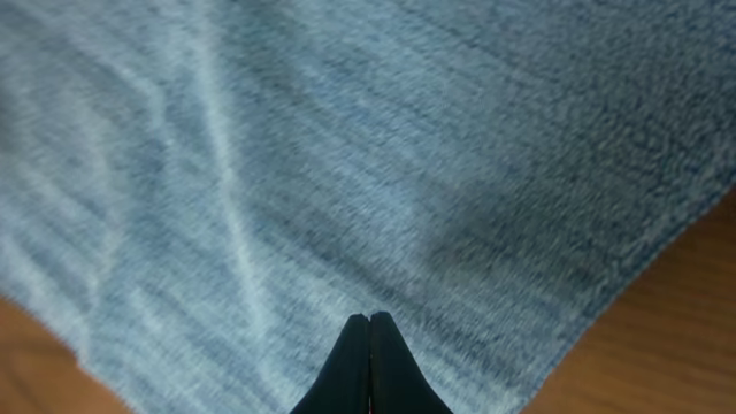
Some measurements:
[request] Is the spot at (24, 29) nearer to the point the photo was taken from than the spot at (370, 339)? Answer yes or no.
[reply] no
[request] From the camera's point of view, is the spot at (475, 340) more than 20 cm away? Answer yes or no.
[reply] no
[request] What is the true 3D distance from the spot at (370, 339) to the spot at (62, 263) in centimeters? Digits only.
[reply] 17.3
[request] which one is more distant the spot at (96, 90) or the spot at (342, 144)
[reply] spot at (96, 90)
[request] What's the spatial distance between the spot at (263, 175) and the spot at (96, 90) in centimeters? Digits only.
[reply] 8.2
